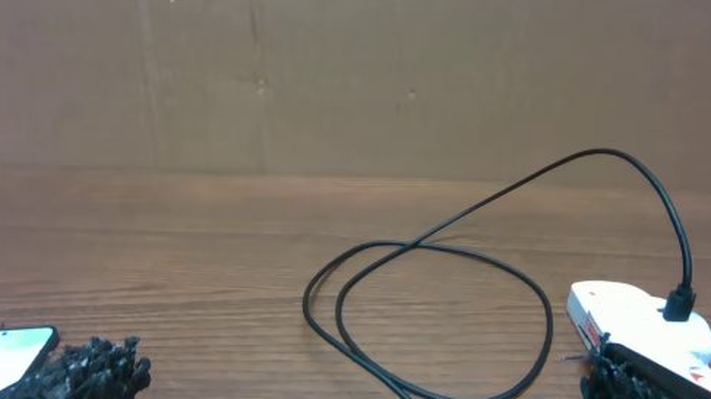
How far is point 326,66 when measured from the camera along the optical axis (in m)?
0.579

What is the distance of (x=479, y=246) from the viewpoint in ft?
1.576

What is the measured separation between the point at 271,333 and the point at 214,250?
0.139 meters

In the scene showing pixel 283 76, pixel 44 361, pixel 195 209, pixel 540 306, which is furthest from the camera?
pixel 283 76

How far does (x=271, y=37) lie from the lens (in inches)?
22.45

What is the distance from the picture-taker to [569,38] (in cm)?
54.1

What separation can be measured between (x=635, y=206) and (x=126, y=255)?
1.860 feet

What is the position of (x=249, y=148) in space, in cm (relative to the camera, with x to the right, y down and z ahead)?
(-14.1, -6.8, 63.4)

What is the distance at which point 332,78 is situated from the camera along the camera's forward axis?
1.916 feet

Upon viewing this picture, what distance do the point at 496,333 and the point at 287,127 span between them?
0.375 metres

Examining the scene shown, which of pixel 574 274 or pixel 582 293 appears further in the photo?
pixel 574 274

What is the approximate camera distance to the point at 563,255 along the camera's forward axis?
0.467 meters

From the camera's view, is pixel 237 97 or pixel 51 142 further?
pixel 51 142

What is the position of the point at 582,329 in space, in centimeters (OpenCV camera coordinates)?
(15.9, 9.1, 32.8)

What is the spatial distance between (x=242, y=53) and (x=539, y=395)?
486 mm

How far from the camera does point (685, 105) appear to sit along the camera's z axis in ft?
1.843

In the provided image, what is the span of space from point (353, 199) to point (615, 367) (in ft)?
1.600

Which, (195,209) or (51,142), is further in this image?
(51,142)

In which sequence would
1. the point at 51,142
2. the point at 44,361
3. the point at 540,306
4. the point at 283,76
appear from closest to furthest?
the point at 44,361 → the point at 540,306 → the point at 283,76 → the point at 51,142

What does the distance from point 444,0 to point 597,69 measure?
20.1 centimetres

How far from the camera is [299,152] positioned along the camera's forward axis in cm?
63.0

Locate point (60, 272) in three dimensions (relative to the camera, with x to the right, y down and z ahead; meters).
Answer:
(-0.271, 0.067, 0.440)

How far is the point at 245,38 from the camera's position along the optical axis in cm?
57.4
